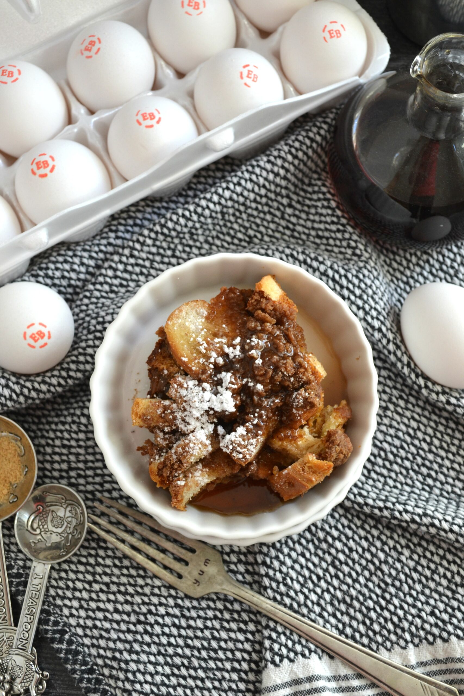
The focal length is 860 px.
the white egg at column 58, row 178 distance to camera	0.424 m
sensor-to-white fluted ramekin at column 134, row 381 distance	0.424 m
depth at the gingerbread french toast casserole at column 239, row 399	0.381 m
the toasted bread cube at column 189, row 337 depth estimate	0.389 m
